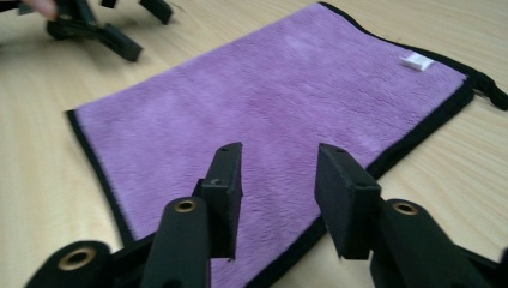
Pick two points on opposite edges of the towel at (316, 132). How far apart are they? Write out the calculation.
Physical size ≈ 30.3 cm
Opposite edges: (118, 220), (460, 70)
Size in the image = √((460 − 118)² + (220 − 70)²) = 373 px
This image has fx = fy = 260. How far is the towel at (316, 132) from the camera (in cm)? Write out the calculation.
Distance from the camera = focal length × physical size ÷ size in the image = 260 × 30.3 ÷ 373 = 21.1 cm
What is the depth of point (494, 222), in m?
0.157
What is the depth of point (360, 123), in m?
0.212
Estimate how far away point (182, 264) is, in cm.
5.1
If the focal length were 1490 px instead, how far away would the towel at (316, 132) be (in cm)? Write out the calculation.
Distance from the camera = focal length × physical size ÷ size in the image = 1490 × 30.3 ÷ 373 = 121.0 cm
